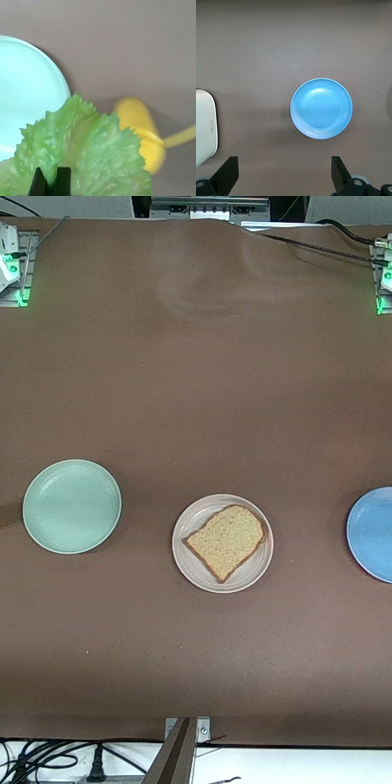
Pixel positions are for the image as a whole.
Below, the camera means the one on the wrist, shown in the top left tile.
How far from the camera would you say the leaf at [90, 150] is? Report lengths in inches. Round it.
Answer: 6 in
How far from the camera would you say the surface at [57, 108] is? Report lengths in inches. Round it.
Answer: 17 in
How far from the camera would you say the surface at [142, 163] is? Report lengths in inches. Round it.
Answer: 6 in
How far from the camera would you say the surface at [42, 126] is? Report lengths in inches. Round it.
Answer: 6 in
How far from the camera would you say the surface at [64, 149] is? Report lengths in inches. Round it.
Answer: 6 in
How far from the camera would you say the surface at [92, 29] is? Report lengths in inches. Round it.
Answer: 16 in
